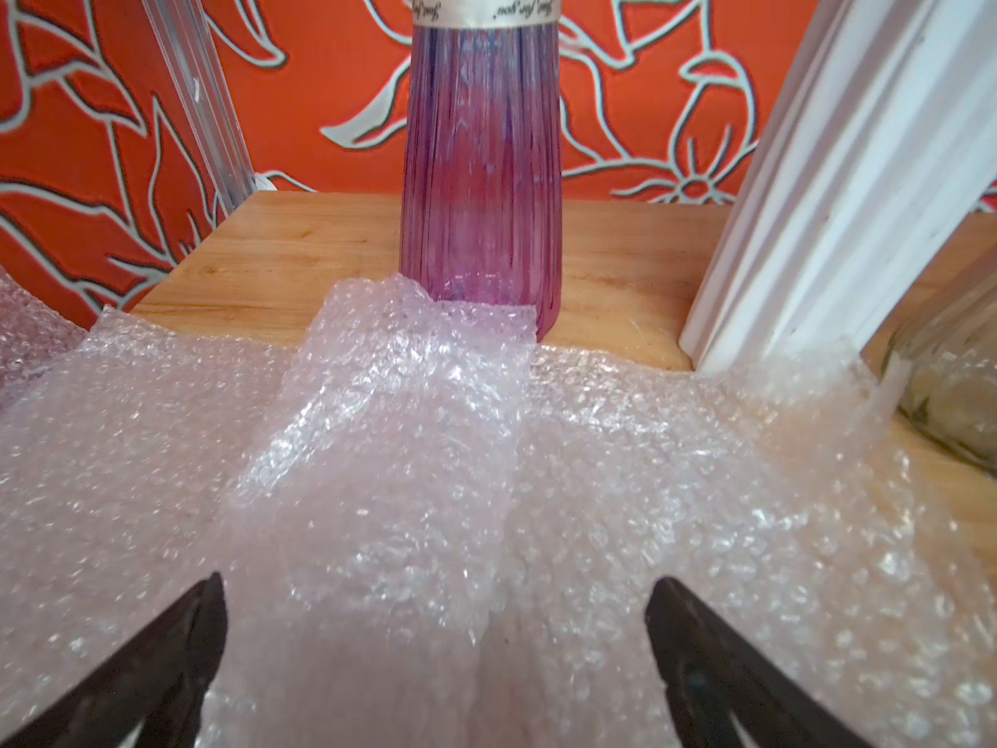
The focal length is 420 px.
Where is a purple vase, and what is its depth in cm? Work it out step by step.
Pixel: (480, 195)
Edges: (404, 167), (561, 169)
Apparent span = sqrt((561 - 404)^2 + (169 - 167)^2) = 157 px
Physical span ≈ 7.7 cm
Distance = focal length * physical span / apparent span = 420 * 7.7 / 157 = 20.6 cm
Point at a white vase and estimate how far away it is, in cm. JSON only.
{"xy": [855, 195], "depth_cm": 16.5}
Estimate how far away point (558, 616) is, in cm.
15.3
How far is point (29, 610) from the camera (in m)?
0.162
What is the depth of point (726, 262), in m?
0.222
